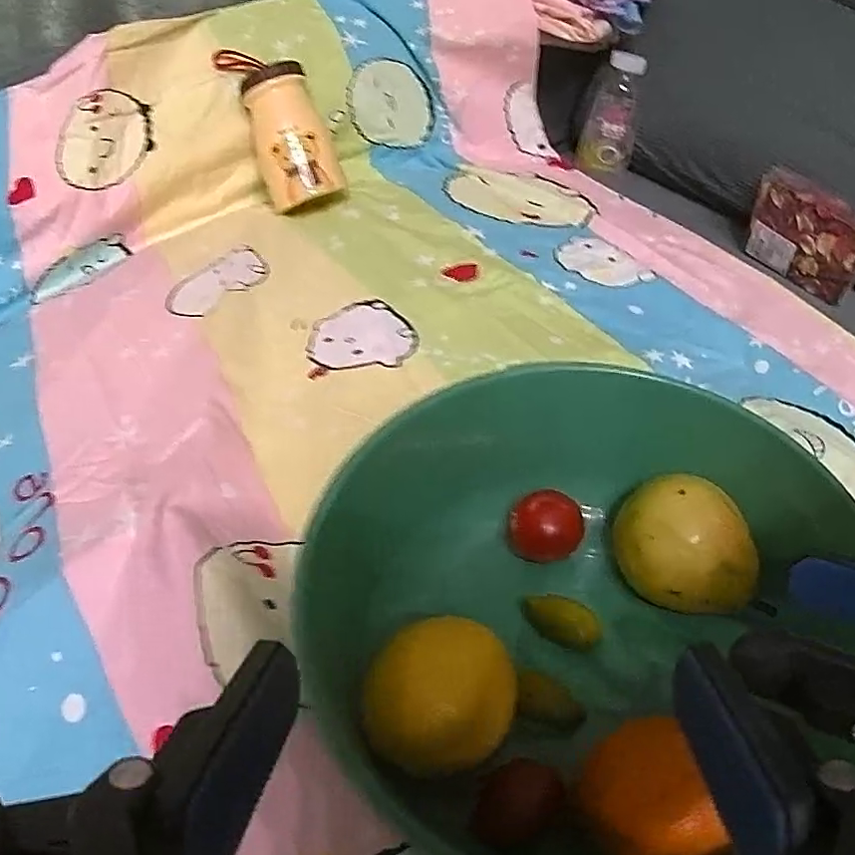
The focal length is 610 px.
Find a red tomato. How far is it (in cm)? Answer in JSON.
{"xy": [521, 796], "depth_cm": 18.3}
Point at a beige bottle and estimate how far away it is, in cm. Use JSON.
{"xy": [300, 166], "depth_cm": 44.7}
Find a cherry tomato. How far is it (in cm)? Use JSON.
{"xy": [543, 521], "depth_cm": 26.1}
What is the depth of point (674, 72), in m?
0.581
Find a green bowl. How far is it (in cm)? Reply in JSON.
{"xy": [405, 535], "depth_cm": 23.6}
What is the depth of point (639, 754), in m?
0.168
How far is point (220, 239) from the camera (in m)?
0.442
